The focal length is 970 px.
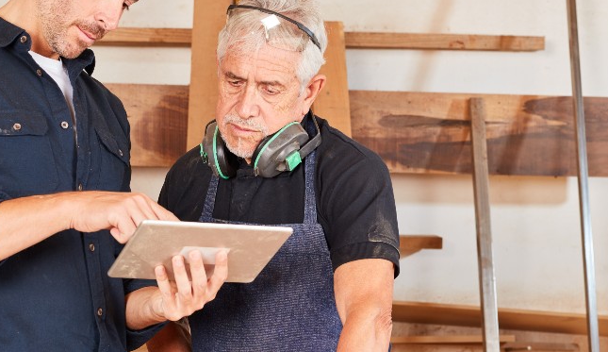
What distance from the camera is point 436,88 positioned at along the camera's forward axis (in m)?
3.72

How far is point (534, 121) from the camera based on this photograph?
3.50m

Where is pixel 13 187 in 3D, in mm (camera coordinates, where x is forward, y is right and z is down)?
(1682, -509, 20)

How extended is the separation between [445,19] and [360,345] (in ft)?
7.57

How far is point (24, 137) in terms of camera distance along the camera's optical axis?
170 cm

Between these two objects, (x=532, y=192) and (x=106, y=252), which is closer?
(x=106, y=252)

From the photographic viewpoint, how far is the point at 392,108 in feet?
11.1

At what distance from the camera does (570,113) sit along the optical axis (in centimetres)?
354

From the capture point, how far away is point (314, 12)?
1.95 m

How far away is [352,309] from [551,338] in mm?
2169

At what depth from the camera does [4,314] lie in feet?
5.35

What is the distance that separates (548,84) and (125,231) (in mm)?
2644

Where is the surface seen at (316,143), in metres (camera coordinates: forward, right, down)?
(1.95, 0.02, -0.06)

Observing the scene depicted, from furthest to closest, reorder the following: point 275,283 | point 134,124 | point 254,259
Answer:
point 134,124 > point 275,283 > point 254,259

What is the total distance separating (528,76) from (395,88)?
1.70ft

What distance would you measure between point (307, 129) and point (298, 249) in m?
0.26

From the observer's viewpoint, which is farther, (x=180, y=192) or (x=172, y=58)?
(x=172, y=58)

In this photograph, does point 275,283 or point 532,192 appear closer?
point 275,283

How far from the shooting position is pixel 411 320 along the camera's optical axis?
143 inches

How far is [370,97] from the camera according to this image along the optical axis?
3385mm

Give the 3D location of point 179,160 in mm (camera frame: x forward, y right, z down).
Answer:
(2197, -283, -34)

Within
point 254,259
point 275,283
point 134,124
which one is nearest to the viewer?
point 254,259

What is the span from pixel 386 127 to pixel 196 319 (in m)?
1.52
